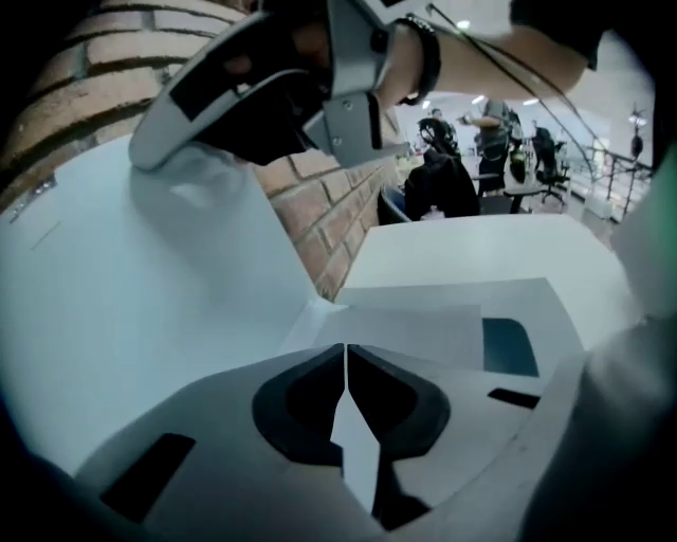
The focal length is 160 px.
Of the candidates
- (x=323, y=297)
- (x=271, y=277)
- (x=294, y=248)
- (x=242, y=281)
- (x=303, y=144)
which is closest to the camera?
(x=303, y=144)

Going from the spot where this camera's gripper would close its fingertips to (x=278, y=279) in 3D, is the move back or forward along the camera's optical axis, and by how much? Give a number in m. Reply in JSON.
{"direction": "forward", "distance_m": 0.052}

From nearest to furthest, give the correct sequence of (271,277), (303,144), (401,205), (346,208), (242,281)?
(303,144), (242,281), (271,277), (346,208), (401,205)

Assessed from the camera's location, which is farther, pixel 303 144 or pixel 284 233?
pixel 284 233

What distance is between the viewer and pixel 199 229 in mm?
94

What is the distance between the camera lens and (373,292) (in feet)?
0.595

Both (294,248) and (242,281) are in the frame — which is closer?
(242,281)

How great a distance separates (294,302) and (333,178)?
23.7 cm

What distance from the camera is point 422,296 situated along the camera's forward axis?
15.2 cm

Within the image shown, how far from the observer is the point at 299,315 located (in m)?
0.186

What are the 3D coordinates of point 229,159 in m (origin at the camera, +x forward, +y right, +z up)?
(0.109, -0.099, 0.099)

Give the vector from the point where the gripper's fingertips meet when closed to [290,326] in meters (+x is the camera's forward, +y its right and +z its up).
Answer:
(0.062, -0.065, -0.011)

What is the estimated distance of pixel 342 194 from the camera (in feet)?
1.009

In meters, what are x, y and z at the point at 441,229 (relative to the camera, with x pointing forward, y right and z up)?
(0.327, 0.234, 0.095)

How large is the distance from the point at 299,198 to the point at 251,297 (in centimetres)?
13.8

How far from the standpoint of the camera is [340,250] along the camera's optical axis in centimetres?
28.8

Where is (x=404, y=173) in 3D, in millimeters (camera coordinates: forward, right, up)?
(1364, 630, 952)

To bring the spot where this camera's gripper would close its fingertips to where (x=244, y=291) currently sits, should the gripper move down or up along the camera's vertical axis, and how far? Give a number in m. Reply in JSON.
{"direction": "up", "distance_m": 0.035}

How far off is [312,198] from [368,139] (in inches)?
5.77

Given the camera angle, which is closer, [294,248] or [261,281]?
[261,281]

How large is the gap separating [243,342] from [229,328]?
0.78 inches

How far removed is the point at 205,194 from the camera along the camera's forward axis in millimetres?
96

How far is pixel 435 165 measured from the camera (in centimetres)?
42.5

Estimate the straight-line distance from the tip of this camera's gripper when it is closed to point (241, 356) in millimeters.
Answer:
98

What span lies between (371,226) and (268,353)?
0.427 m

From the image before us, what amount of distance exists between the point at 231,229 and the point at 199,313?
7.2 centimetres

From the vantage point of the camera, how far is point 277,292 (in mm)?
159
